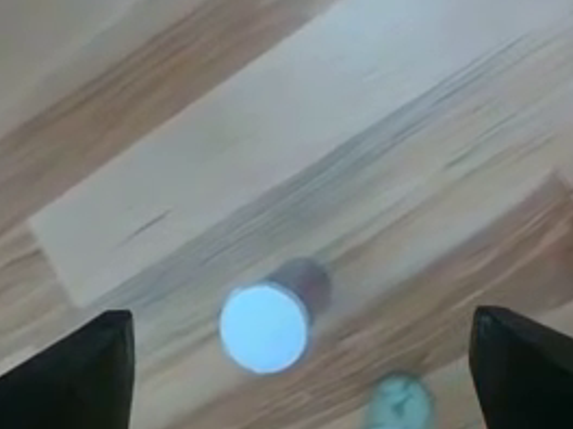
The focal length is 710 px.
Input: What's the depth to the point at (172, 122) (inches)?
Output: 10.6 in
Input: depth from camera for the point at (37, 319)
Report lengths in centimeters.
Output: 29.0 cm
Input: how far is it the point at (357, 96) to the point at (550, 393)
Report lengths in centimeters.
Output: 18.1 cm
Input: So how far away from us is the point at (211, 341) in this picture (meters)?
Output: 0.276 m
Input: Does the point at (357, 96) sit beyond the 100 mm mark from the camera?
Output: yes
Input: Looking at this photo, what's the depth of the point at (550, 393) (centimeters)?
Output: 8.6 cm
